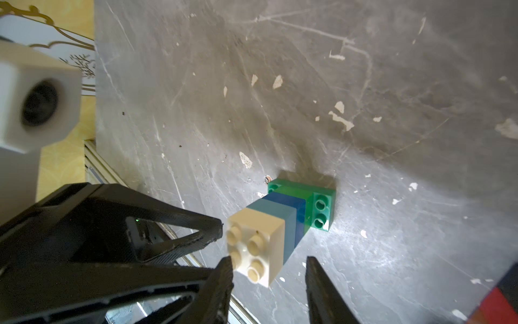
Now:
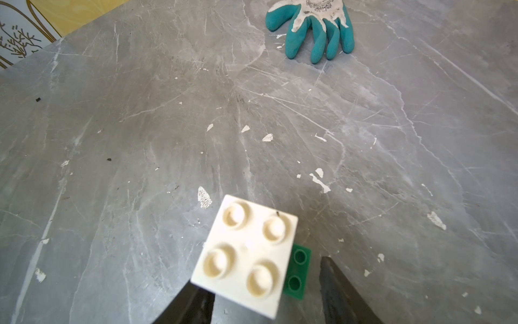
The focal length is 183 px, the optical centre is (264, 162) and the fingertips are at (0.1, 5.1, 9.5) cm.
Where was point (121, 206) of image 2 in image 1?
[203, 177]
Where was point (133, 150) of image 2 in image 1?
[188, 134]
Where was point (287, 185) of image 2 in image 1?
[308, 132]
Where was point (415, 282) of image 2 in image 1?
[453, 206]
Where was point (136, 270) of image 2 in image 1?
[229, 212]
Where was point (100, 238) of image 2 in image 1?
[203, 197]
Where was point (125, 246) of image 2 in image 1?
[217, 200]
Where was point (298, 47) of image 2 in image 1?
out of view
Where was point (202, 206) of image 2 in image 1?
[247, 167]
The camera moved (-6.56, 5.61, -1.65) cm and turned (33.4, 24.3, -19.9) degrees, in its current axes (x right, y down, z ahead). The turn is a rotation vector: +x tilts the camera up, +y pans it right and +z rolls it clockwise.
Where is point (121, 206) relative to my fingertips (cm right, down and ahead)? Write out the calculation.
Match in image 1: (203, 177)
Lens distortion: small
Corrected for the turn = (203, 177) rotated by (-33.4, -24.3, 19.9) degrees = (31, 274)
Disparity in x = 31 - 121 = -90 px
Pixels from centre = 31 - 264 = -233 px
Depth = (focal length · move right - pixels from centre · move ahead) / disparity = (183 · (-6.56) - (-233) · (-1.65)) / (-90) = (-1200.48 - 384.45) / (-90) = -1584.93 / (-90) = 17.6 cm
Right of the camera ≈ -13.9 cm
Down from the camera ≈ 3.9 cm
From the fingertips = (right, down, depth) - fingertips = (-13.9, 3.9, 17.6) - (0.1, 5.1, 9.5) = (-14.0, -1.2, 8.1) cm
Would closing now pinch that exact spot? no
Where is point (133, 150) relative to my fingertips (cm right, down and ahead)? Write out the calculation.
Match in image 1: (188, 134)
Lens distortion: small
Corrected for the turn = (188, 134) rotated by (-33.4, -24.3, 19.9) degrees = (62, 201)
Disparity in x = 62 - 133 = -71 px
Pixels from centre = 62 - 264 = -202 px
Depth = (focal length · move right - pixels from centre · move ahead) / disparity = (183 · (-6.56) - (-202) · (-1.65)) / (-71) = (-1200.48 - 333.3) / (-71) = -1533.78 / (-71) = 21.6 cm
Right of the camera ≈ -15.6 cm
Down from the camera ≈ -1.3 cm
From the fingertips = (right, down, depth) - fingertips = (-15.6, -1.3, 21.6) - (0.1, 5.1, 9.5) = (-15.7, -6.4, 12.1) cm
Would closing now pinch that exact spot? no
